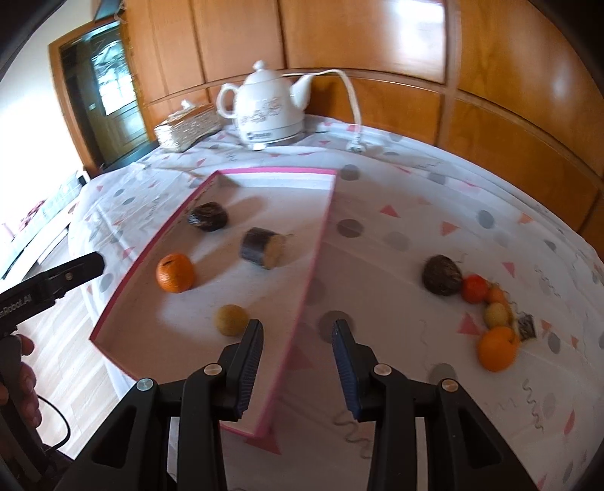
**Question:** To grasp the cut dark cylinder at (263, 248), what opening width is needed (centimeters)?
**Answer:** 4.0 centimeters, roughly.

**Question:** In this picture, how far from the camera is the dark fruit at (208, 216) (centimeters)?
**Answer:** I'd estimate 24.7 centimeters.

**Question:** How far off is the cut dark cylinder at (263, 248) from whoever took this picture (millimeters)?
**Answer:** Somewhere near 198 millimeters.

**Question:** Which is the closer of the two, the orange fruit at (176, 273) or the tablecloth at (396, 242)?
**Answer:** I'd say the orange fruit.

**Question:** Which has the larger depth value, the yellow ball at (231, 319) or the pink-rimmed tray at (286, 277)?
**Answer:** The pink-rimmed tray is deeper.

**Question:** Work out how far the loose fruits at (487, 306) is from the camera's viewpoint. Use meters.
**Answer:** Depth: 0.174 meters.

